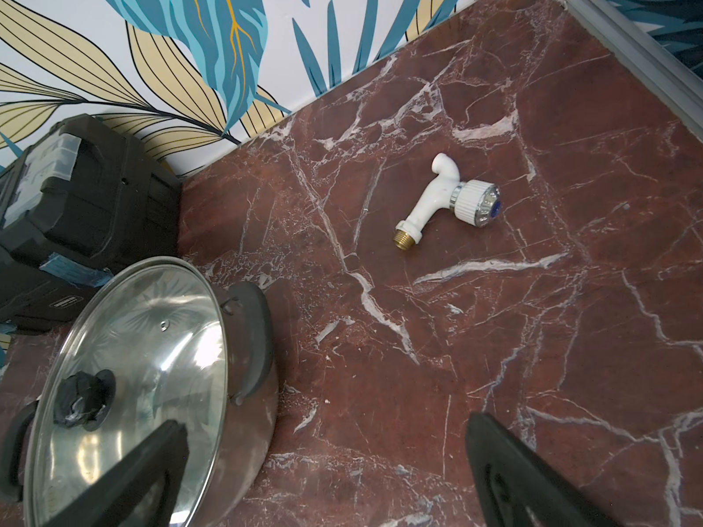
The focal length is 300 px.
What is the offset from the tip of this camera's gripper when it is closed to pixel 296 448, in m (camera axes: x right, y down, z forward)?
(-0.049, 0.126, 0.205)

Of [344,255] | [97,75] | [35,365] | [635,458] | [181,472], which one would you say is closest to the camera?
[181,472]

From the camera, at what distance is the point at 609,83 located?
1.032 feet

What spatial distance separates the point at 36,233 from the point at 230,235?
0.737 feet

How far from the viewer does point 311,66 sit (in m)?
0.457

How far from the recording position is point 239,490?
0.251 metres

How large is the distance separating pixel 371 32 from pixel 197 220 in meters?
0.386

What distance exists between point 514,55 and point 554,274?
25.4 cm

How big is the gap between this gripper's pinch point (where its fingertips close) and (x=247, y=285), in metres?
0.162

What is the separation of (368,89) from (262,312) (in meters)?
0.358

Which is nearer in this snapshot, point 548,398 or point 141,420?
point 548,398

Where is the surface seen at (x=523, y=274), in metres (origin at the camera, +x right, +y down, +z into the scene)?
(0.153, 0.009, 0.284)

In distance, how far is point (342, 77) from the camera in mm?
483

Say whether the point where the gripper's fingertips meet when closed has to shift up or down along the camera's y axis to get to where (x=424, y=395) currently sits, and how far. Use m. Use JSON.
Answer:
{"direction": "down", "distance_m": 0.062}

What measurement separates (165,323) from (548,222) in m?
0.434

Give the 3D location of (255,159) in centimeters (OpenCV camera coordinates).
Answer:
(-16.1, -16.1, 47.4)

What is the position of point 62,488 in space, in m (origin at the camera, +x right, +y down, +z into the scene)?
(-0.290, 0.210, 0.271)

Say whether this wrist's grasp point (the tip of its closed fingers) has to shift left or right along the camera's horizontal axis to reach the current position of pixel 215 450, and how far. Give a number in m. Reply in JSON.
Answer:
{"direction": "left", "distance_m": 0.087}

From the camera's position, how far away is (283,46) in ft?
1.390

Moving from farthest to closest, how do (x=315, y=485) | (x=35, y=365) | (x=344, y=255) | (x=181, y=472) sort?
(x=35, y=365) → (x=344, y=255) → (x=315, y=485) → (x=181, y=472)

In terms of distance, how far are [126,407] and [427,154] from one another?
474 millimetres

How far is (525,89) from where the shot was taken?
0.344 m

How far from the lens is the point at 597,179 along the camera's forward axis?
0.289m

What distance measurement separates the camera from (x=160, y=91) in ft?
1.402

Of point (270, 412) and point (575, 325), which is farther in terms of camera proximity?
point (270, 412)

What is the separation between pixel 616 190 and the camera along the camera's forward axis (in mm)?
281

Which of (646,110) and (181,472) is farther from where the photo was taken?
(646,110)
